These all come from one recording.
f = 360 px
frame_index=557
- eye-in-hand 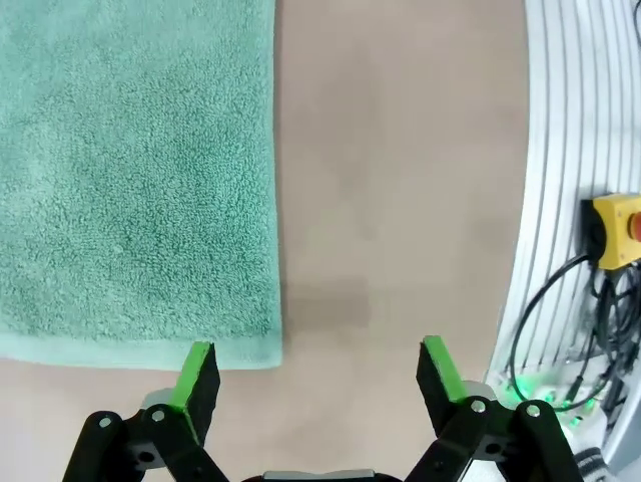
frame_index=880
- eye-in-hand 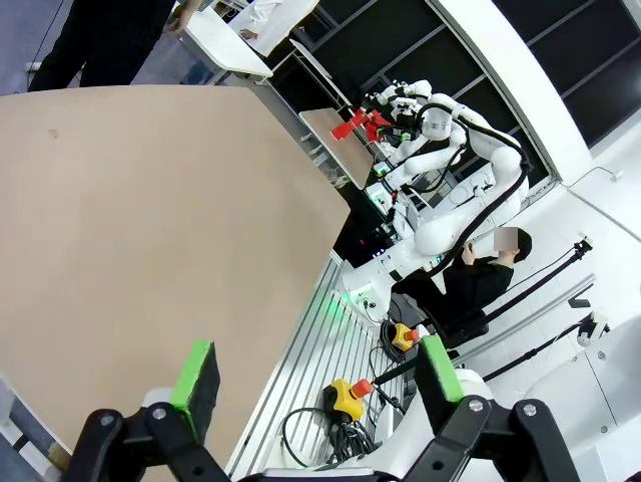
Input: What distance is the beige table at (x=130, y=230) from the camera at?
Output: approx. 45.8 cm
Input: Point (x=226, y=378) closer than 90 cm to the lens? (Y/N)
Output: Y
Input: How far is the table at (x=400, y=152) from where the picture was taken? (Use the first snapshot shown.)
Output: approx. 16.5 cm
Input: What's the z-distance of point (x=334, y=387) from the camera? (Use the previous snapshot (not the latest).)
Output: approx. 19.2 cm
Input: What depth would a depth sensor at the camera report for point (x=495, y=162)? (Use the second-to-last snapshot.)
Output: approx. 17.3 cm
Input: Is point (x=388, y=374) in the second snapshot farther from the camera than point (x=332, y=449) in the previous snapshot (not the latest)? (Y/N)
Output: Y
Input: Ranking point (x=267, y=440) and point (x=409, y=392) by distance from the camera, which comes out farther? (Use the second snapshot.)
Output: point (x=409, y=392)
